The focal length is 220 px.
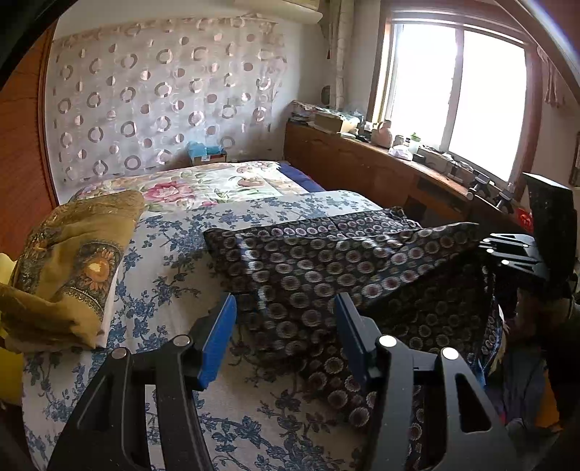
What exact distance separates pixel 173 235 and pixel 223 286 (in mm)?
127

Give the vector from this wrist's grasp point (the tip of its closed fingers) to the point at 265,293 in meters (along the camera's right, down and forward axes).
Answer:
(-0.016, 0.009, 0.064)

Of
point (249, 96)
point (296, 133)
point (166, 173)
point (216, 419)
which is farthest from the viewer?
point (296, 133)

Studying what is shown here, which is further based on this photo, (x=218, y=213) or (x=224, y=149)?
(x=224, y=149)

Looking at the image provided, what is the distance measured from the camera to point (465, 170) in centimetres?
108.2

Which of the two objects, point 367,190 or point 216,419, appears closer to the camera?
point 216,419

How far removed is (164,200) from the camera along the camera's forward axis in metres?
0.895

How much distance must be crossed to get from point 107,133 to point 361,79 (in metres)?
2.255

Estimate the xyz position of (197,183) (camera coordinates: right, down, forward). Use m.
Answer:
(-0.446, -0.313, 1.070)

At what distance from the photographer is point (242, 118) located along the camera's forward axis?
70.71 inches

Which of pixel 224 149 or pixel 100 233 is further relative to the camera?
pixel 224 149

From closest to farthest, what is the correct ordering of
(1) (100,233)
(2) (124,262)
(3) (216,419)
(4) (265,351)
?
(3) (216,419) < (4) (265,351) < (1) (100,233) < (2) (124,262)

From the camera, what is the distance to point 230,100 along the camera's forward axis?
64.58 inches

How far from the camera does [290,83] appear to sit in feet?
5.869

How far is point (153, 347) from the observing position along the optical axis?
0.523ft

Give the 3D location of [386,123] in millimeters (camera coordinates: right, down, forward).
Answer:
(796, -940, 1431)

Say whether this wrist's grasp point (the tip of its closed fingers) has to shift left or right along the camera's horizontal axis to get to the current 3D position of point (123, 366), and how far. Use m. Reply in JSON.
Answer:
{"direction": "left", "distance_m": 0.057}

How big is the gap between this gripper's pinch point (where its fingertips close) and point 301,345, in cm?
5.7

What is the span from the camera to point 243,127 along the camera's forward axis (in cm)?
185.4

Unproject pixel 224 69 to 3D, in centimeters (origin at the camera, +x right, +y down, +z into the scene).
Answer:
(-50.1, -148.5, 142.9)

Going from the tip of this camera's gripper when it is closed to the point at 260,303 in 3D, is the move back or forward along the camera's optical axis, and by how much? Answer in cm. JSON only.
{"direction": "forward", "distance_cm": 5.7}

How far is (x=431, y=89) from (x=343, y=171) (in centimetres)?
108.7

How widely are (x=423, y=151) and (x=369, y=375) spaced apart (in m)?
1.788

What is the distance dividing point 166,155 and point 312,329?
6.501ft

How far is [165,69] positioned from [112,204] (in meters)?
1.752

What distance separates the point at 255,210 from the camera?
0.380 m

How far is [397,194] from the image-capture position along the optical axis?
1306 millimetres
